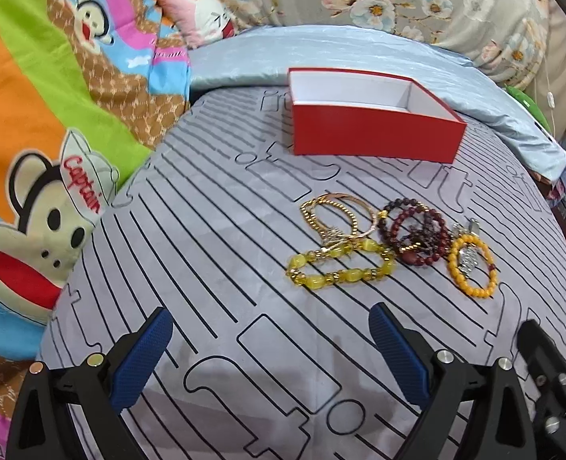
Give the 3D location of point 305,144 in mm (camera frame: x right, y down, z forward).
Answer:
(27, -99, 275)

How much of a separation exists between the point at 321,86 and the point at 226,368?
1.393 ft

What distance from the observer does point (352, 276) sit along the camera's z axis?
184 millimetres

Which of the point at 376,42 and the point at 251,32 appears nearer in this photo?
the point at 376,42

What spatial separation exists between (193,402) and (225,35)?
47.21 inches

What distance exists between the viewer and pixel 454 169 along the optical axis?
0.897 feet

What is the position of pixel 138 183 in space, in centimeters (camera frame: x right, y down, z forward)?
(-17.8, -5.9, 26.4)

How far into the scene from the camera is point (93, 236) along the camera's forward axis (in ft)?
0.715

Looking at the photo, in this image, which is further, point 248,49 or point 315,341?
point 248,49

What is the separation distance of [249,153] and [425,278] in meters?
0.238

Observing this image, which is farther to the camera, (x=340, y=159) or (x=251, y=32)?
(x=251, y=32)

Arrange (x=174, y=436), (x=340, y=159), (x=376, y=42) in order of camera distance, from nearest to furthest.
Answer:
(x=174, y=436), (x=340, y=159), (x=376, y=42)

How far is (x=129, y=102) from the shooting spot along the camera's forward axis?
0.359 meters

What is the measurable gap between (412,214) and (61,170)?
1.248 feet

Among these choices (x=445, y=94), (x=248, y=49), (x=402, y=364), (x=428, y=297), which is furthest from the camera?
(x=248, y=49)

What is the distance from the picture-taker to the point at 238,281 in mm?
188

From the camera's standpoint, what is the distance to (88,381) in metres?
0.046

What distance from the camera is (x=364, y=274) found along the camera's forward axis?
0.608 ft

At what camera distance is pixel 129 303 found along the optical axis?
0.171 metres

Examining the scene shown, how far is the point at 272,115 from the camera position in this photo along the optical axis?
0.361 m

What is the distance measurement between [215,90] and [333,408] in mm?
561

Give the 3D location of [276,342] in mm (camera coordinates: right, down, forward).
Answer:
(-4, 77, 157)

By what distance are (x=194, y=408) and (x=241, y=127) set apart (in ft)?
1.123
